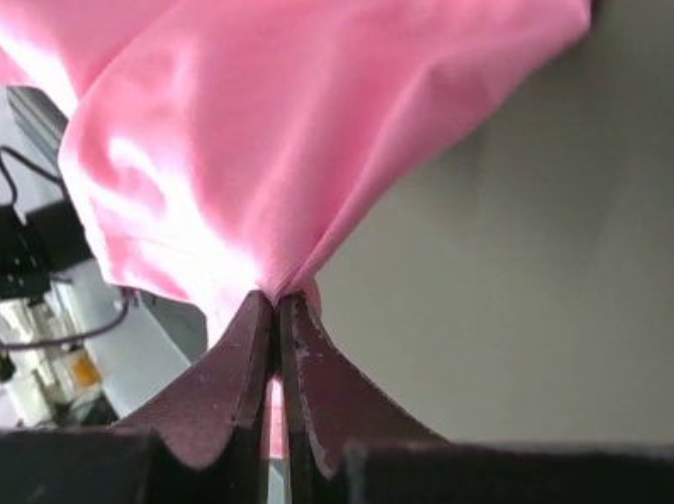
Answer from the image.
<question>Estimate the camera's range to the pink cloth at <313, 51>. [inches]</question>
<answer>6.8 inches</answer>
<question>Which object, the spot at pixel <673, 141> or the spot at pixel <455, 416>, has more distance to the camera?</question>
<answer>the spot at pixel <455, 416></answer>
<question>Does the gap between the lens and the spot at pixel <48, 206> exceed 16 inches? Reply YES or NO.</question>
<answer>YES</answer>
<question>Can you see whether the spot at pixel <651, 270> or the spot at pixel <145, 5> is farther from the camera?</question>
<answer>the spot at pixel <145, 5></answer>
<question>Is the camera more than 3.8 inches away from the spot at pixel <496, 272>? Reply YES or NO.</question>
<answer>YES</answer>
<question>Compute the norm of the vector from the pink cloth at <313, 51> to the spot at pixel <496, 272>. [inches]</question>
<answer>3.8 inches</answer>
